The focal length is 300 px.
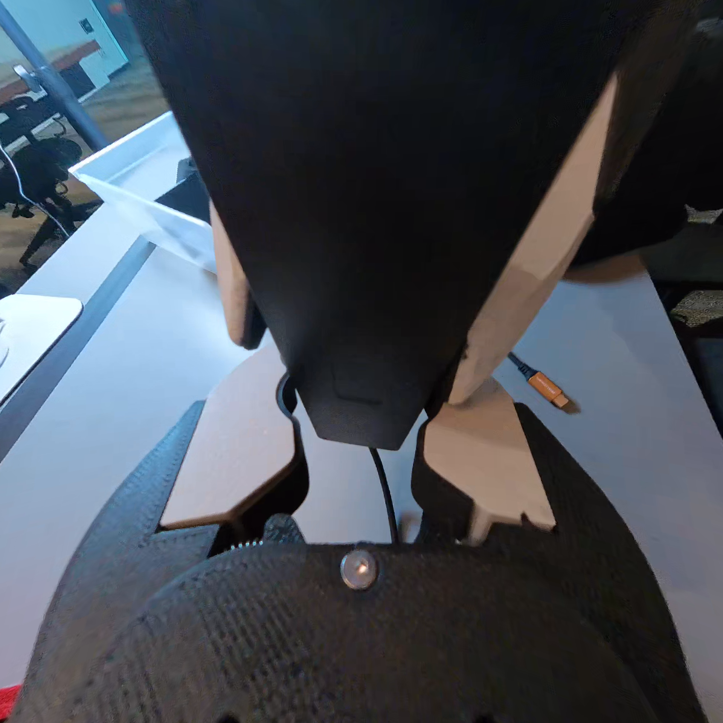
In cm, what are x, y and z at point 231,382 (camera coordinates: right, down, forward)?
(-4.2, 0.7, 9.8)

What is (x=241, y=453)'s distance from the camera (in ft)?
0.243

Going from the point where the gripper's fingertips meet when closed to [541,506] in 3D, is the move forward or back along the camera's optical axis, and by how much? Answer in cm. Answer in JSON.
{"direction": "back", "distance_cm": 8.1}

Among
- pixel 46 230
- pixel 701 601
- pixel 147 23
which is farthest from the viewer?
pixel 46 230

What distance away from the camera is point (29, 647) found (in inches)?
7.72

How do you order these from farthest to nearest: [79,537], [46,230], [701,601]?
[46,230], [79,537], [701,601]

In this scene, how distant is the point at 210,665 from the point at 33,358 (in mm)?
463

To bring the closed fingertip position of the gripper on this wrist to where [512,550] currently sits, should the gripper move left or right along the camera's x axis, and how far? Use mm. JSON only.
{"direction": "right", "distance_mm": 28}

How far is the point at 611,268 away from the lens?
27.1cm

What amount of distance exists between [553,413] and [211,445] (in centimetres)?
22.3

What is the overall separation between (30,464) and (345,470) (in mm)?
289

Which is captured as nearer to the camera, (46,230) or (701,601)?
(701,601)

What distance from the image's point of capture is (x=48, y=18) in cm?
360.9

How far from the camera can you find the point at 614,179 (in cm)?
6.6

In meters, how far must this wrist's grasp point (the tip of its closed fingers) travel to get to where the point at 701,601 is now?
0.217

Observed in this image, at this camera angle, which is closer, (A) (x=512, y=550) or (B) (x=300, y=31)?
(B) (x=300, y=31)

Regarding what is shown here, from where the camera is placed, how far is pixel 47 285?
0.425 metres

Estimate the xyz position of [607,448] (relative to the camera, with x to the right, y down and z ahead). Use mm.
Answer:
(161, 57, 198)

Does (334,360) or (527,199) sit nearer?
(527,199)

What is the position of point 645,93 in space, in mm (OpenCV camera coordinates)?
(58, -54, 61)

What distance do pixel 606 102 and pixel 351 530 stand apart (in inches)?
8.70

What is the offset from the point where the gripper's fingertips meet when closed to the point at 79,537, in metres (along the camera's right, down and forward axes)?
(-0.212, 0.142, 0.084)

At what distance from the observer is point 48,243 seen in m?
2.002

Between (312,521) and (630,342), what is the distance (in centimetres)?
27.0

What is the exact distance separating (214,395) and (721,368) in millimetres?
322

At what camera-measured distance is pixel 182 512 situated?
61 millimetres

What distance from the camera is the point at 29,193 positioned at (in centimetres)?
161.4
